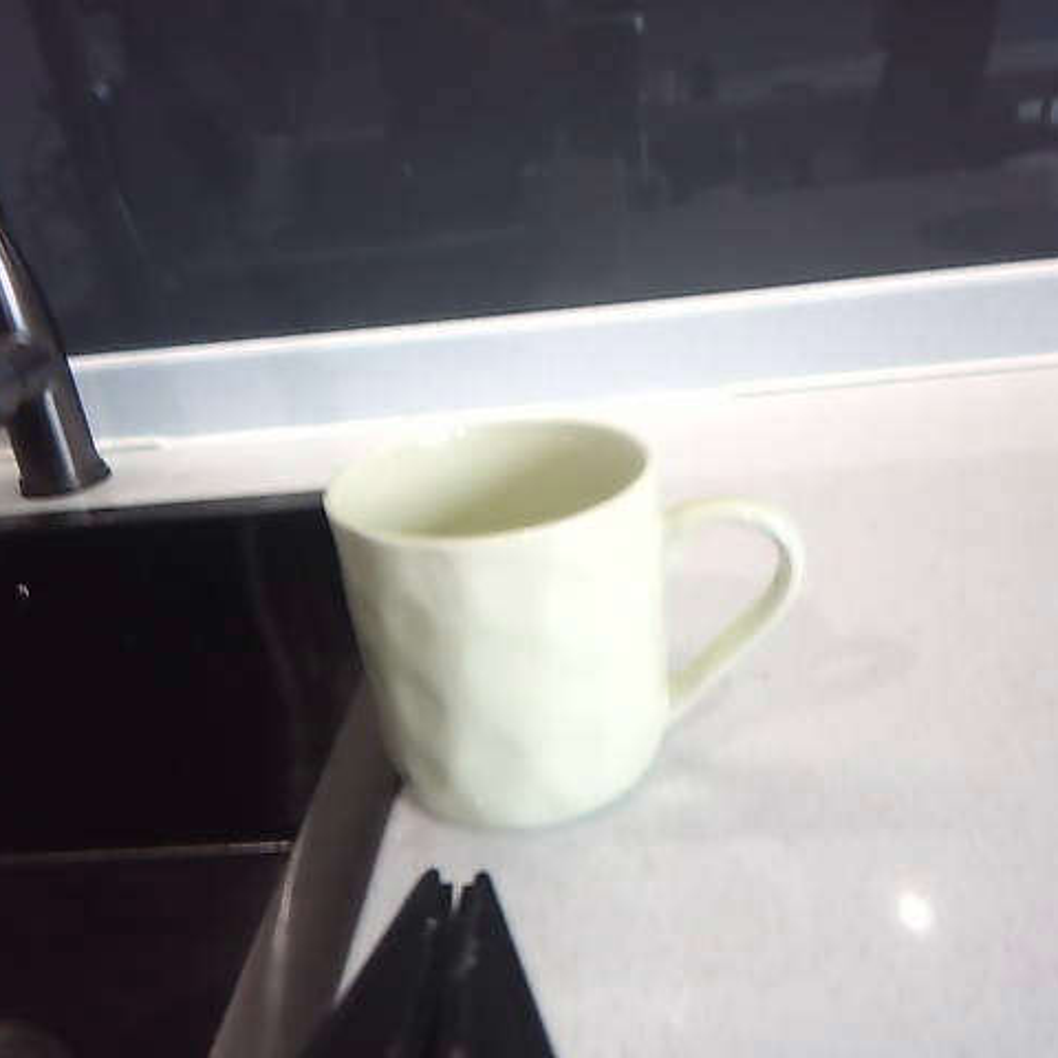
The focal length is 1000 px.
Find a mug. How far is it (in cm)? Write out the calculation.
Pixel: (512, 629)
Opposite edges: (367, 671), (793, 541)
Size in the image = sqrt((793 - 367)**2 + (671 - 541)**2) = 445 px
Actual size ~ 11.8 cm
Distance = focal length * actual size / size in the image = 1000 * 11.8 / 445 = 26.5 cm
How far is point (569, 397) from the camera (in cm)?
60.0
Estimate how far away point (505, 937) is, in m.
0.086
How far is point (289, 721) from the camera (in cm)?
34.1
